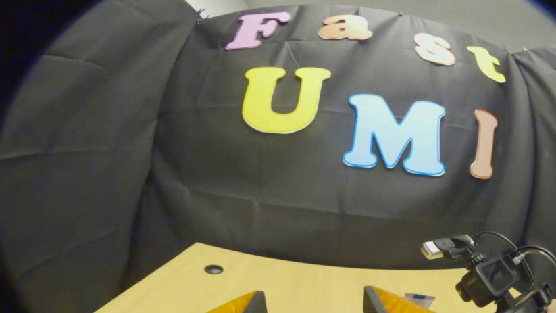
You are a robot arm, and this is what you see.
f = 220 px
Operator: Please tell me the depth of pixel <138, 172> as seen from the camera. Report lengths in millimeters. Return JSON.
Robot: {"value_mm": 948}
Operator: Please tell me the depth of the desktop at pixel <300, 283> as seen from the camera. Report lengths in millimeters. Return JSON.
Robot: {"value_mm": 559}
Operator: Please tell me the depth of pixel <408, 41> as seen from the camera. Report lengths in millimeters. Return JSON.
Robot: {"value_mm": 828}
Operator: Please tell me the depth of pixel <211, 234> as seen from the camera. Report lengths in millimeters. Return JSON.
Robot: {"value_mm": 872}
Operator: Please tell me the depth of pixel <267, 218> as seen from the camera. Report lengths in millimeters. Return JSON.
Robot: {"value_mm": 828}
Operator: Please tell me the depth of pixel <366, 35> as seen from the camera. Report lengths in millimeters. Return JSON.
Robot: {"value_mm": 919}
